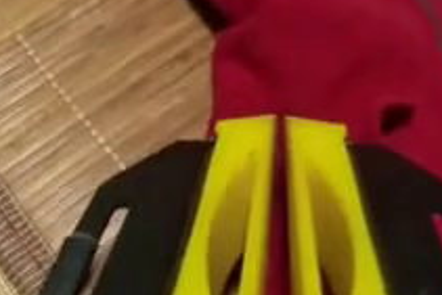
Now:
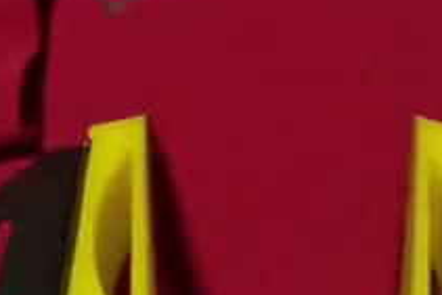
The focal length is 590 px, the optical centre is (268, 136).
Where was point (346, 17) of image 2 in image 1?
out of view
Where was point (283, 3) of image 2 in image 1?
out of view
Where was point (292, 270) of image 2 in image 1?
out of view
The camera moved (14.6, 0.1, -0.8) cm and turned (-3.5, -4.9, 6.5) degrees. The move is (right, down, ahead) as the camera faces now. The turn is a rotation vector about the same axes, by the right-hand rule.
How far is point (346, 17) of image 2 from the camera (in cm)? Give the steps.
Same point in image 1: out of view, so can't triangulate
Depth ≈ 21.0 cm
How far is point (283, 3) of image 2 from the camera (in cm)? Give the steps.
Same point in image 1: out of view, so can't triangulate
Depth ≈ 21.4 cm
